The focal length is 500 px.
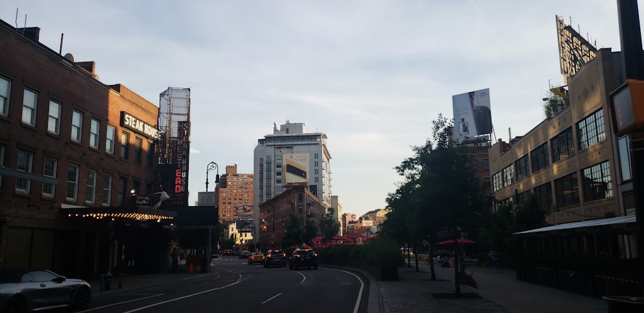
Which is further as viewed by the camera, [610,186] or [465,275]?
[610,186]

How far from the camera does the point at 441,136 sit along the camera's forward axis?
66.2 feet

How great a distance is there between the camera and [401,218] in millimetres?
34594

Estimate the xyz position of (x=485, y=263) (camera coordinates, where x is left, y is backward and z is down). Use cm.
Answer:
(-1524, -4650, 997)

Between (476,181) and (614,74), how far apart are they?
55.4ft

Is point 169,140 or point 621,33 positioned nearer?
point 621,33

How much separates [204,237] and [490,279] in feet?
77.5

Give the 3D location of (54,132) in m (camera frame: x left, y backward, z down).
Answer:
(15.00, -28.03, -1.35)

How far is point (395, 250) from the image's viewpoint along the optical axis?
1059 inches

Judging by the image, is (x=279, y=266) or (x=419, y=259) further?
(x=419, y=259)

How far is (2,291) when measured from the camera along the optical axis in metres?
13.3

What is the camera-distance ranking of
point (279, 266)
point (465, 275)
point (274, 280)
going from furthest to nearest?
point (279, 266) → point (274, 280) → point (465, 275)

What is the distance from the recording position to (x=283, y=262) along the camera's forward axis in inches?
2015

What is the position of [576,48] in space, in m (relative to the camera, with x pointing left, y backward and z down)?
(-27.11, -53.22, -11.48)

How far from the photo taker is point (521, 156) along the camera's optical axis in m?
49.2

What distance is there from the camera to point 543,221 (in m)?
37.2

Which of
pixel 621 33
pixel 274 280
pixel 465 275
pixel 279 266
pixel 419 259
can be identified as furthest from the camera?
pixel 419 259

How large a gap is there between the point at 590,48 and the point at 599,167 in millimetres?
26957

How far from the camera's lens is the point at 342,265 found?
153 ft

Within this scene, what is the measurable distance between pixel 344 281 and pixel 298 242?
52.8m

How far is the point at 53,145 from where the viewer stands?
1087 inches

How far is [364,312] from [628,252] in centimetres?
2136

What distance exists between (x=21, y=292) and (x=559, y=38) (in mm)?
54065
